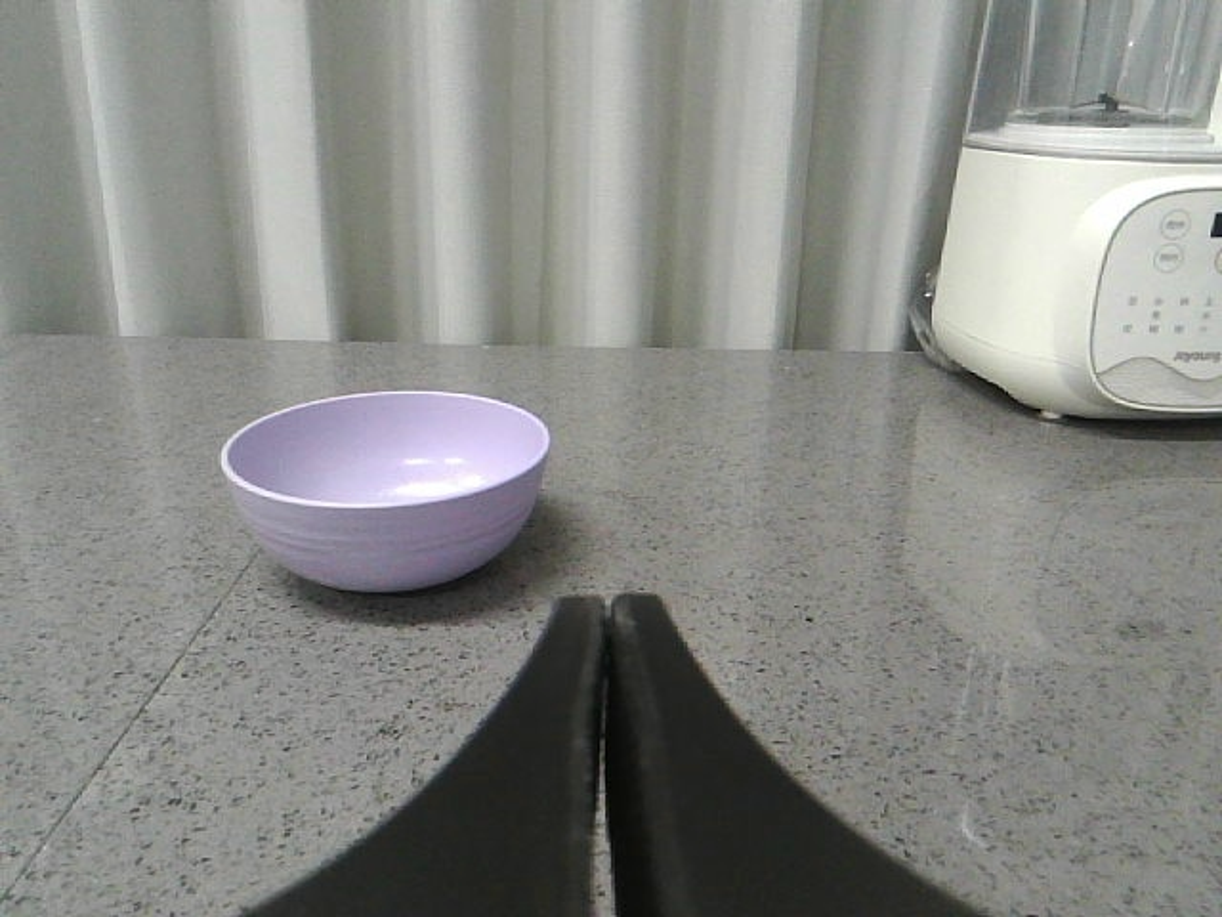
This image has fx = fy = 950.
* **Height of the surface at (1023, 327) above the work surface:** 6.2 centimetres
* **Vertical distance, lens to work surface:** 20.0 centimetres
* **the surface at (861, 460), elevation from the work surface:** 0.0 centimetres
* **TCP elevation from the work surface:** 13.1 centimetres
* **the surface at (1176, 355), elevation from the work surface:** 5.6 centimetres
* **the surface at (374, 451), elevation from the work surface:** 3.4 centimetres
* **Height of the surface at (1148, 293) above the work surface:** 9.3 centimetres
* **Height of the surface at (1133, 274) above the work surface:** 10.4 centimetres
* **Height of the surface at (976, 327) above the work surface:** 5.1 centimetres
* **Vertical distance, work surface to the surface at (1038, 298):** 8.2 centimetres
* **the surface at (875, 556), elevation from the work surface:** 0.0 centimetres
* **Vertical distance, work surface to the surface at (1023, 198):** 14.0 centimetres
